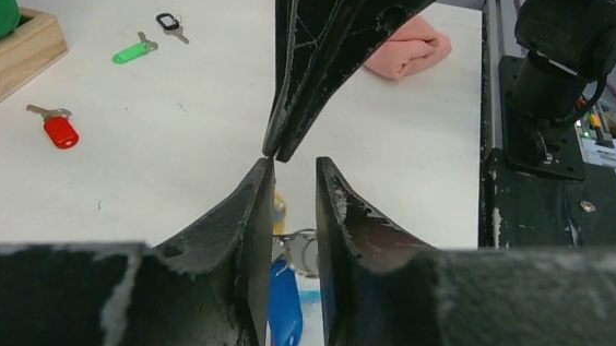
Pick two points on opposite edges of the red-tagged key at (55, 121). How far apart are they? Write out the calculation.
True size ≈ 3.1 cm
Edges: (45, 130), (69, 111)
Apparent size = √((69 − 45)² + (130 − 111)²) = 31 px
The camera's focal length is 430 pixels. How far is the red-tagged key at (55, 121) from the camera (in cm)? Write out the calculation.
Distance = focal length × true size / apparent size = 430 × 3.1 / 31 = 43.0 cm
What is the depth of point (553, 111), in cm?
42.3
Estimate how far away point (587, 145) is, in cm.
42.8
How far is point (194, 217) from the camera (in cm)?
35.0
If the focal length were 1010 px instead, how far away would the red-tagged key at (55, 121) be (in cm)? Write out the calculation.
Distance = focal length × true size / apparent size = 1010 × 3.1 / 31 = 101.0 cm
